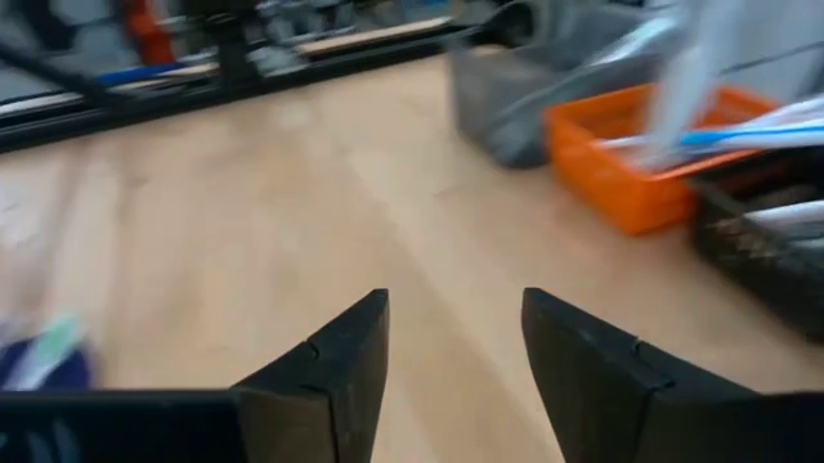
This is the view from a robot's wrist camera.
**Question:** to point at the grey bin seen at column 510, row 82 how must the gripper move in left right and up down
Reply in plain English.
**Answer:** Shift 2.5 inches right and 2.0 inches up.

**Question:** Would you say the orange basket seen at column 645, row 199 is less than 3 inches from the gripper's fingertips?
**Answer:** Nope

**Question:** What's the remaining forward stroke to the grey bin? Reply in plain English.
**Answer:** 9.5 inches in the pointing direction.

